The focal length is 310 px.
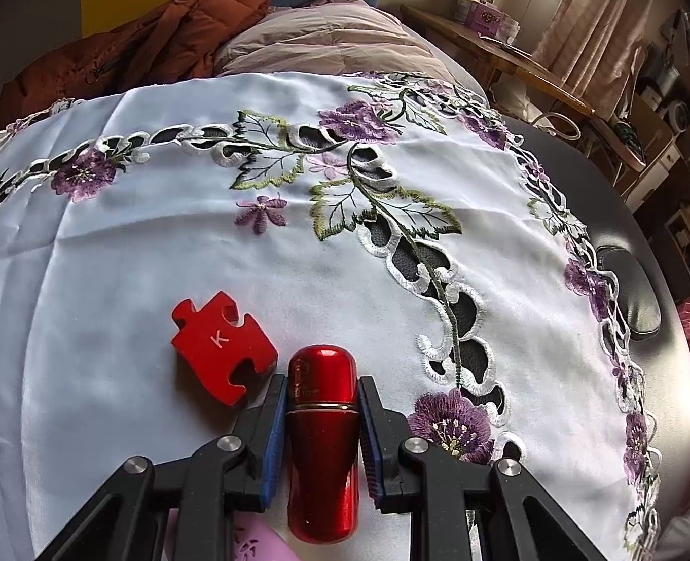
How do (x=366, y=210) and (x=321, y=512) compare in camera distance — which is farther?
(x=366, y=210)

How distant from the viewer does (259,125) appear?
20.0 cm

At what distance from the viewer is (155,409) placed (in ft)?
0.330

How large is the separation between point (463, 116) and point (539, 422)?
281mm

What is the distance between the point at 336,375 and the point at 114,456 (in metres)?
0.098

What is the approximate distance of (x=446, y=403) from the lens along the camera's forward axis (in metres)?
0.125

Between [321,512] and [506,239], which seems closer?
[321,512]

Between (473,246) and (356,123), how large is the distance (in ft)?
0.425

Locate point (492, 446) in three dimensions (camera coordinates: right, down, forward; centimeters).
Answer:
(7.0, 7.5, 11.8)

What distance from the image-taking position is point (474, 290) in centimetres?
16.3

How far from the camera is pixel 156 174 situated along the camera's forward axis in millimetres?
161

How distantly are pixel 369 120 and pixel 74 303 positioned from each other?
0.239 m

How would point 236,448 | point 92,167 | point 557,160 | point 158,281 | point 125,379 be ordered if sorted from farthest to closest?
point 557,160 → point 92,167 → point 158,281 → point 125,379 → point 236,448

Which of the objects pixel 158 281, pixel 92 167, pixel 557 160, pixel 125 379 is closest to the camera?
pixel 125 379

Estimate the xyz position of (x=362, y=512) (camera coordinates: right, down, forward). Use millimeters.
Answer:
(9, 89, 96)

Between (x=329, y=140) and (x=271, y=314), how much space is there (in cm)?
13.5

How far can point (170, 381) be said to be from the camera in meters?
0.108

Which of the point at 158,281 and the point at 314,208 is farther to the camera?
the point at 314,208

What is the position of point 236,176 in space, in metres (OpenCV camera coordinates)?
(-0.063, -0.063, 0.170)

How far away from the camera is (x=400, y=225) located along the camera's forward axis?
6.88 inches

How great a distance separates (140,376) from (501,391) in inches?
6.61

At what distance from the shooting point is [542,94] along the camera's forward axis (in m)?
0.703

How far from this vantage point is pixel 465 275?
0.167 metres
